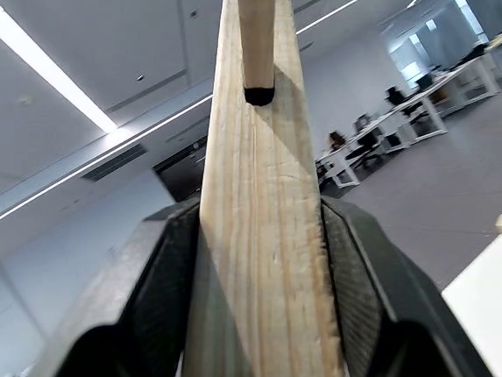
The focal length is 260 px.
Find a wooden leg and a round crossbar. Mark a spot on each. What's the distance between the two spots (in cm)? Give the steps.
Wooden leg: at (258, 240), depth: about 8.4 cm
Round crossbar: at (257, 31), depth: about 9.1 cm
Offset in the image plane: about 7.0 cm
Depth offset = 9.1 - 8.4 = 0.7 cm
Straight-line distance = sqrt(offset in the image plane^2 + depth offset^2) = sqrt(7.0^2 + 0.7^2) = 7.0 cm
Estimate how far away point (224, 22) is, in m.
0.133
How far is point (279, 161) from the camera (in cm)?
9.8
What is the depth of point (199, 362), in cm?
6.8
